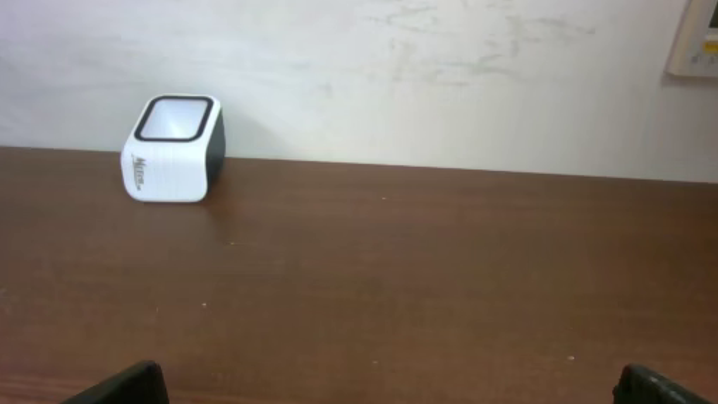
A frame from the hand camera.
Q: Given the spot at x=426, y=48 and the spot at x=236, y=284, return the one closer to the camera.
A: The nearer one is the spot at x=236, y=284.
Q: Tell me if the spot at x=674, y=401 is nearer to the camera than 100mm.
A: yes
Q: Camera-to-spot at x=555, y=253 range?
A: Around 443mm.
